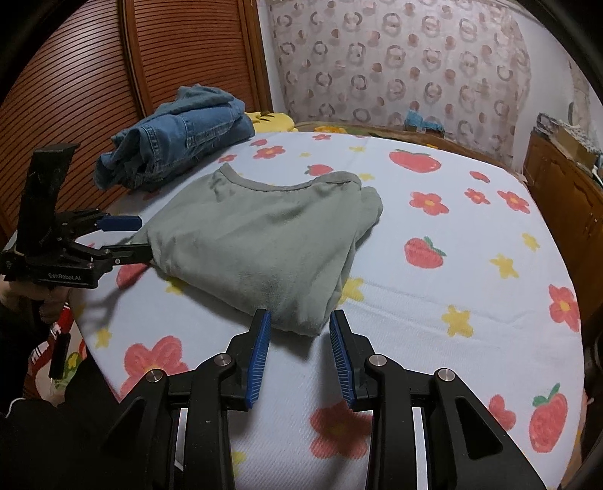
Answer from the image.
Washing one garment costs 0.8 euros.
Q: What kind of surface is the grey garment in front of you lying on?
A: It is lying on a white cloth printed with red and yellow flowers and strawberries.
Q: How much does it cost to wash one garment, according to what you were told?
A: It costs 0.8 euros to wash one garment.
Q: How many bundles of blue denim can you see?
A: There is one bundle of blue denim.
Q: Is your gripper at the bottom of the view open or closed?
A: It is open, with a gap between its two fingers.
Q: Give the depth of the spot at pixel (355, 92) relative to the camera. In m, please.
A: About 1.451 m.
